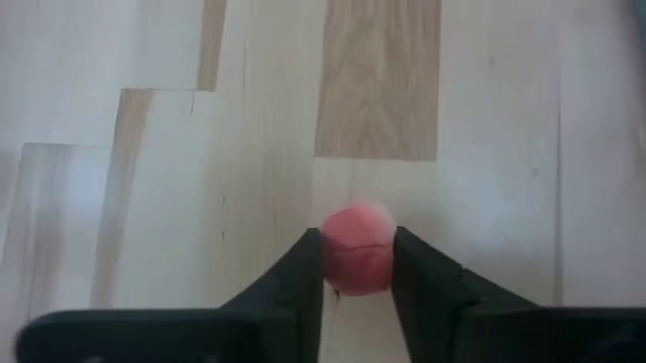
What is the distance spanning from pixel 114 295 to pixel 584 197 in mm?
181

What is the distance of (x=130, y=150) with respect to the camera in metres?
0.137

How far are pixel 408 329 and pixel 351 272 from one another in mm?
21

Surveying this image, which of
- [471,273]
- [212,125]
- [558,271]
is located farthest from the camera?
[212,125]

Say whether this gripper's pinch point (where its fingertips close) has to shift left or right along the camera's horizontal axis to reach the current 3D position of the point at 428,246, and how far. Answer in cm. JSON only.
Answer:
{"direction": "right", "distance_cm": 1.8}

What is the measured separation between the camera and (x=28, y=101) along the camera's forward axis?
0.480 feet

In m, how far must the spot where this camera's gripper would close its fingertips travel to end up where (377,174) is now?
0.028

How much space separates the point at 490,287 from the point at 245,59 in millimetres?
121

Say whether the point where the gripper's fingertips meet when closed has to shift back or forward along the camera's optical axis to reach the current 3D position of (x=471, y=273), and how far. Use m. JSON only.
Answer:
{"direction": "back", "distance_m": 0.038}

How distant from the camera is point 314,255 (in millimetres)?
82

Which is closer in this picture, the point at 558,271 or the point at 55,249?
the point at 558,271

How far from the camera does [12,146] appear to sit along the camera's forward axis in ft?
0.473

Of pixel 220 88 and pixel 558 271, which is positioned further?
pixel 220 88

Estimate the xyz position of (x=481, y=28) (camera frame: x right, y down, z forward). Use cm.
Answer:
(6.1, -6.0, 12.6)

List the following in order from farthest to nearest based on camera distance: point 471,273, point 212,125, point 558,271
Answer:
point 212,125 → point 558,271 → point 471,273

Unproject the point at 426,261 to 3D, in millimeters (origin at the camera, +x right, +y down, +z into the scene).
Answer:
(24, 19, 78)

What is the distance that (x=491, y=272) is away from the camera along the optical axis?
115mm

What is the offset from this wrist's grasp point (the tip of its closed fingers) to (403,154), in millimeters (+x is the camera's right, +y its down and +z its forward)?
(19, -29, 15)

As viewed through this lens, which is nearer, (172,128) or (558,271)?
(558,271)

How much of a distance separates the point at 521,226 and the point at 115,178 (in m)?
0.160

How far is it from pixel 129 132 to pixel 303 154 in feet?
0.250

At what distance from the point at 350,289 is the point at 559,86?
107 millimetres

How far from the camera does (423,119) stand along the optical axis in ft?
0.409

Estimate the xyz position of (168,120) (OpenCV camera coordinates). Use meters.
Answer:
(-0.066, -0.026, 0.137)

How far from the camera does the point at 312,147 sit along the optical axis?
0.421ft

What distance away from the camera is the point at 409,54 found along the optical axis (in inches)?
5.06

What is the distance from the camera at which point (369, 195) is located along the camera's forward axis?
0.123 m
